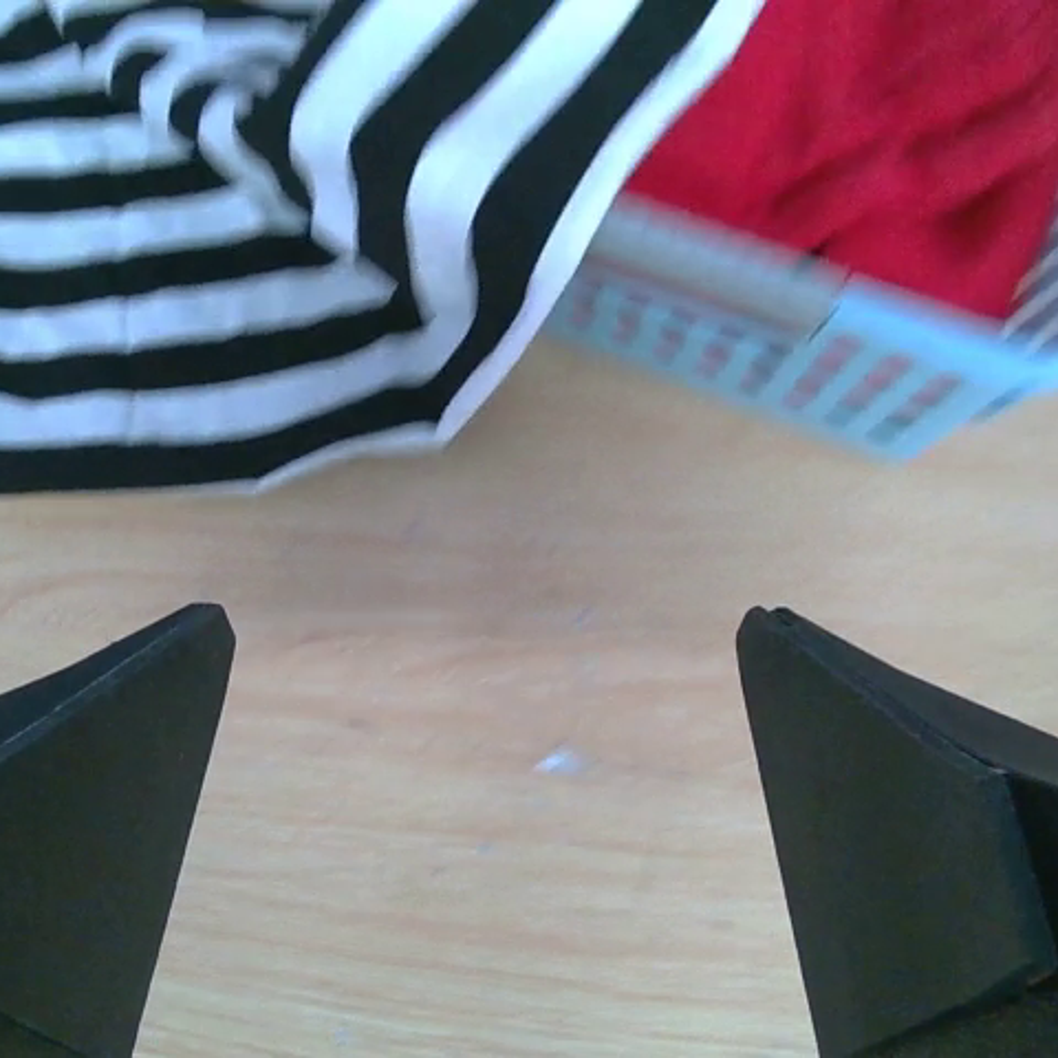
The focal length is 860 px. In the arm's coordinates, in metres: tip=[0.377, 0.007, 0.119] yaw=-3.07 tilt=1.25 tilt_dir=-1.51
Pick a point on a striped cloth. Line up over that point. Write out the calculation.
Striped cloth: at (267, 236)
Where the gripper would land: (438, 726)
Gap right in the picture: about -0.063 m
Gap up in the picture: about 0.170 m
Picture right, in the arm's axes = (cos(yaw), sin(yaw)) = (cos(-3.07), sin(-3.07)) = (-0.997, -0.072)
Picture up, in the arm's axes = (-sin(yaw), cos(yaw)) = (0.072, -0.997)
Move = gap right * picture right + gap up * picture up = -0.063 * (-0.997, -0.072) + 0.170 * (0.072, -0.997) = (0.075, -0.165) m
New position = tip + move = (0.377, 0.007) + (0.075, -0.165) = (0.452, -0.158) m
Distance to move = sqrt(0.075^2 + (-0.165)^2) = 0.181 m
Lined up already (within 0.02 m)? 0.181 >= 0.02, so no
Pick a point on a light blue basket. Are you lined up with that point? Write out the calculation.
Light blue basket: at (880, 369)
Where the gripper would land: (438, 726)
Gap right in the picture: about 0.122 m
Gap up in the picture: about 0.089 m
Picture right, in the arm's axes = (cos(yaw), sin(yaw)) = (cos(-3.07), sin(-3.07)) = (-0.997, -0.072)
Picture up, in the arm's axes = (-sin(yaw), cos(yaw)) = (0.072, -0.997)
Move = gap right * picture right + gap up * picture up = 0.122 * (-0.997, -0.072) + 0.089 * (0.072, -0.997) = (-0.115, -0.098) m
New position = tip + move = (0.377, 0.007) + (-0.115, -0.098) = (0.262, -0.091) m
Distance to move = sqrt((-0.115)^2 + (-0.098)^2) = 0.151 m
Lined up (within 0.02 m)? 0.151 >= 0.02, so no
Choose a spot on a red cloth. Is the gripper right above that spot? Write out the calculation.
Red cloth: at (889, 137)
Where the gripper would land: (438, 726)
Gap right in the picture: about 0.139 m
Gap up in the picture: about 0.171 m
Picture right, in the arm's axes = (cos(yaw), sin(yaw)) = (cos(-3.07), sin(-3.07)) = (-0.997, -0.072)
Picture up, in the arm's axes = (-sin(yaw), cos(yaw)) = (0.072, -0.997)
Move = gap right * picture right + gap up * picture up = 0.139 * (-0.997, -0.072) + 0.171 * (0.072, -0.997) = (-0.126, -0.180) m
New position = tip + move = (0.377, 0.007) + (-0.126, -0.180) = (0.251, -0.173) m
Distance to move = sqrt((-0.126)^2 + (-0.180)^2) = 0.220 m
Lined up (within 0.02 m)? 0.220 >= 0.02, so no
